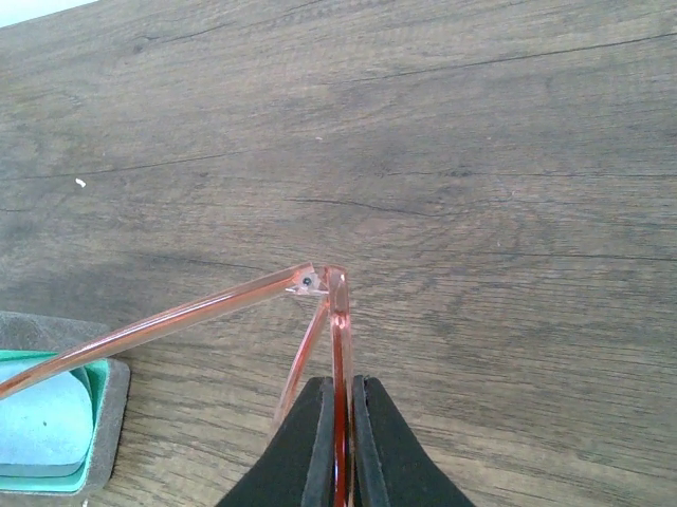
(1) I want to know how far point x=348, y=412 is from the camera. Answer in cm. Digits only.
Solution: 8.4
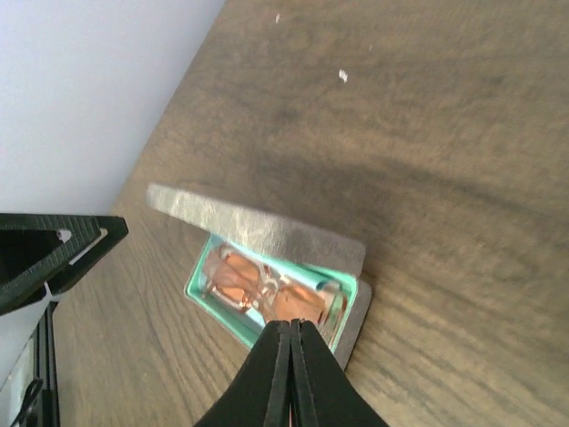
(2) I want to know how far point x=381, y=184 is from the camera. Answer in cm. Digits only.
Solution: 21.9
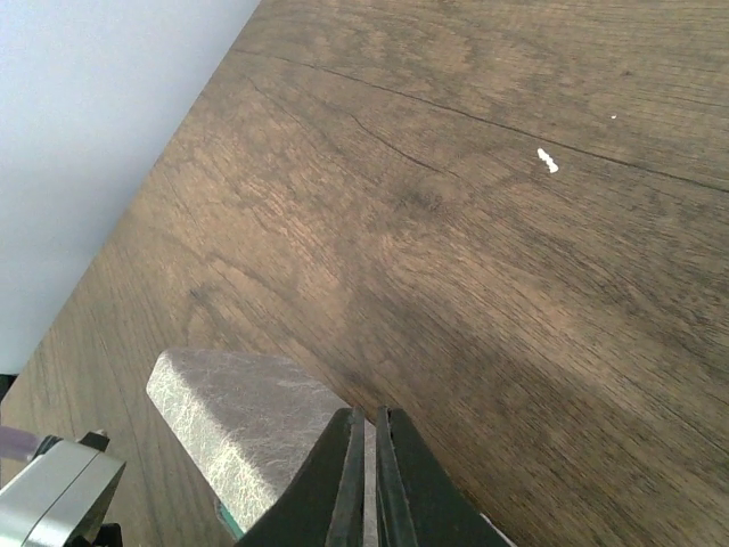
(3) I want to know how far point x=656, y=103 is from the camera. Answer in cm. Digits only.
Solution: 16.9
